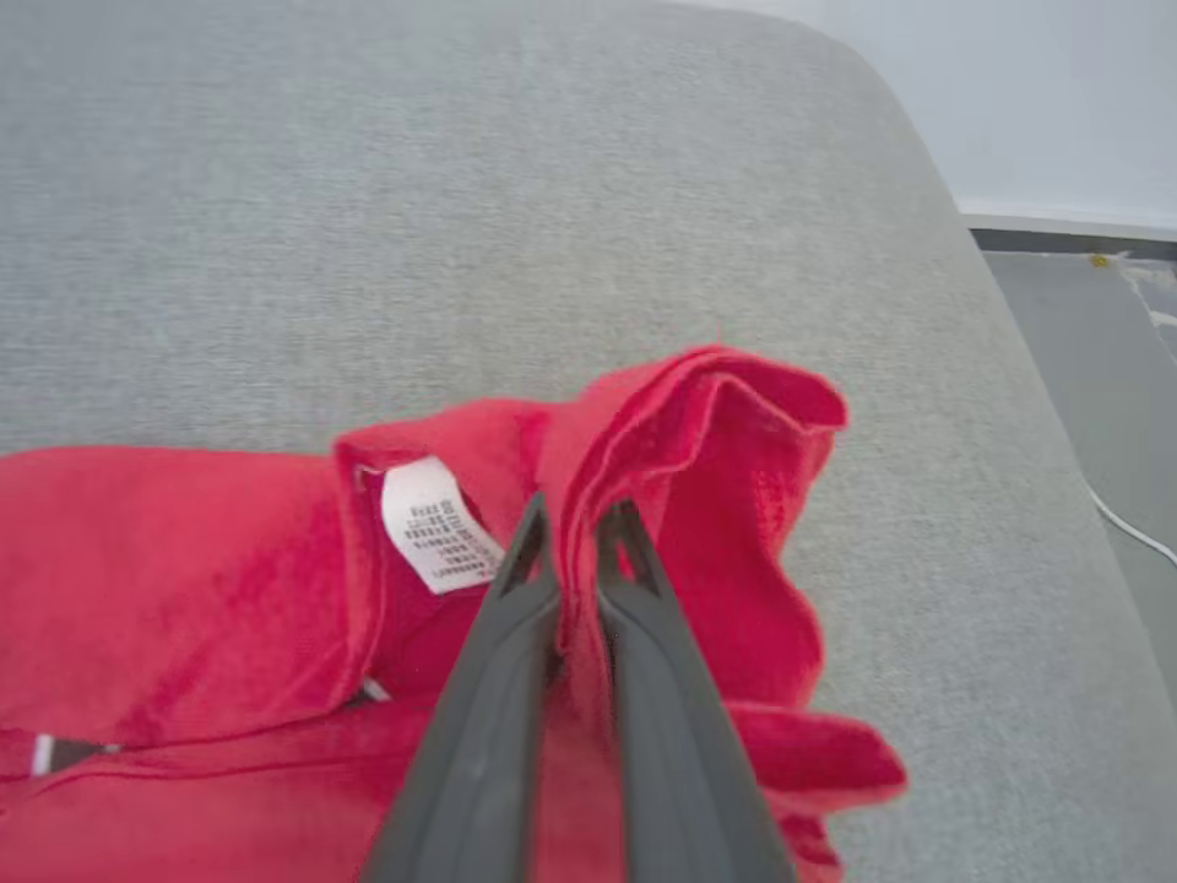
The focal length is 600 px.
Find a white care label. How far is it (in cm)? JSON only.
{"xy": [434, 524], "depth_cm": 12.5}
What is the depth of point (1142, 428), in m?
0.790
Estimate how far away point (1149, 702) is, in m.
0.206
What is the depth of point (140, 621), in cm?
14.2
